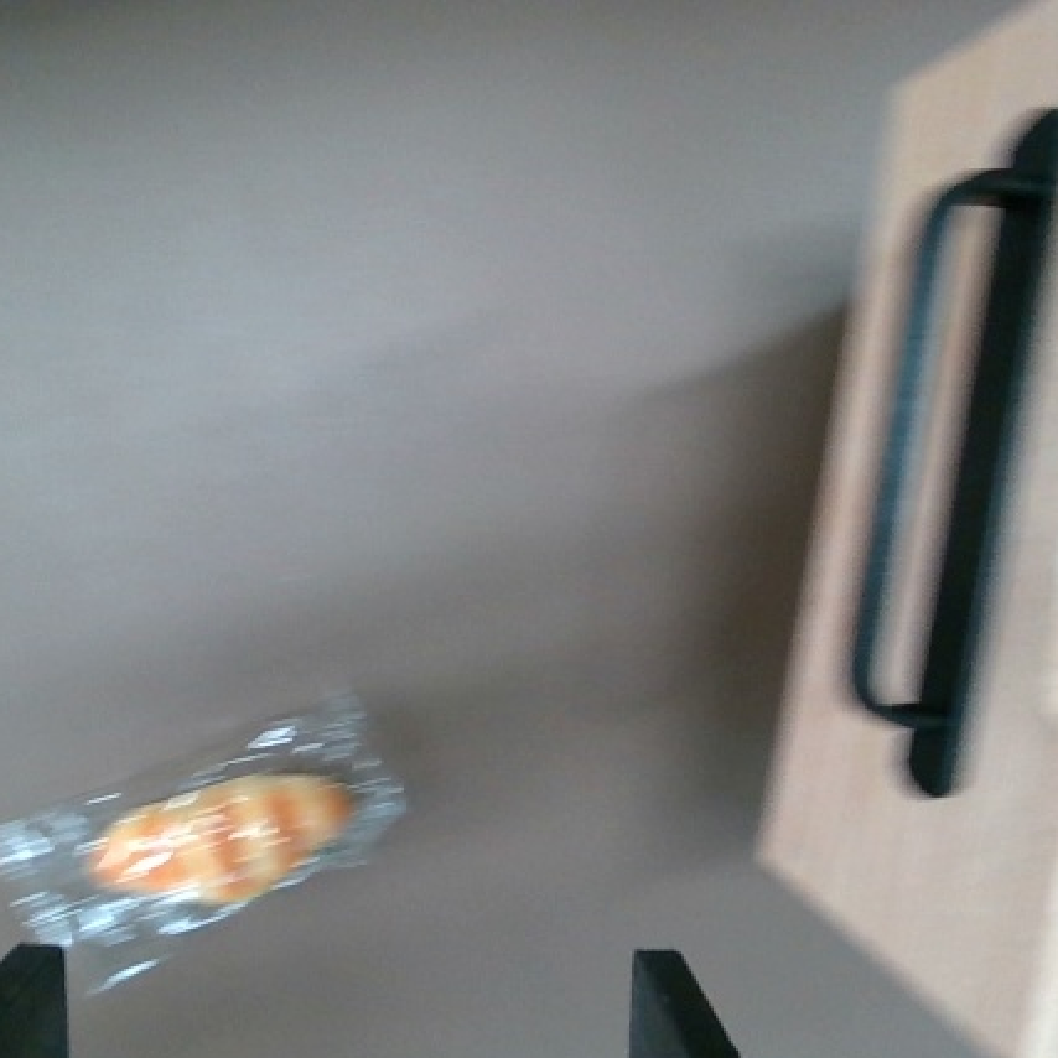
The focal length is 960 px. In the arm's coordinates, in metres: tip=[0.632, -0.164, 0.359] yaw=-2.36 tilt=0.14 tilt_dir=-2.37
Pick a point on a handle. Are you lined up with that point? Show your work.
Handle: at (965, 444)
Spot straight below the gripper: (295, 596)
Gap right in the picture ≈ 0.215 m
Gap up in the picture ≈ 0.078 m
Picture right, in the arm's axes = (cos(yaw), sin(yaw)) = (cos(-2.36), sin(-2.36)) = (-0.710, -0.704)
Picture up, in the arm's axes = (-sin(yaw), cos(yaw)) = (0.704, -0.710)
Move = gap right × picture right + gap up × picture up = 0.215 × (-0.710, -0.704) + 0.078 × (0.704, -0.710) = (-0.098, -0.207) m
New position = tip + move = (0.632, -0.164) + (-0.098, -0.207) = (0.534, -0.371) m
Distance to move = √((-0.098)² + (-0.207)²) = 0.229 m
Lined up (within 0.02 m)? 0.229 ≥ 0.02, so no
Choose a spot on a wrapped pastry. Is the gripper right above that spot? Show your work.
Wrapped pastry: at (209, 836)
Spot straight below the gripper: (295, 596)
Gap right in the picture ≈ -0.047 m
Gap up in the picture ≈ -0.115 m
Picture right, in the arm's axes = (cos(yaw), sin(yaw)) = (cos(-2.36), sin(-2.36)) = (-0.710, -0.704)
Picture up, in the arm's axes = (-sin(yaw), cos(yaw)) = (0.704, -0.710)
Move = gap right × picture right + gap up × picture up = -0.047 × (-0.710, -0.704) + (-0.115) × (0.704, -0.710) = (-0.048, 0.115) m
New position = tip + move = (0.632, -0.164) + (-0.048, 0.115) = (0.584, -0.049) m
Distance to move = √((-0.048)² + 0.115²) = 0.125 m
Lined up (within 0.02 m)? 0.125 ≥ 0.02, so no
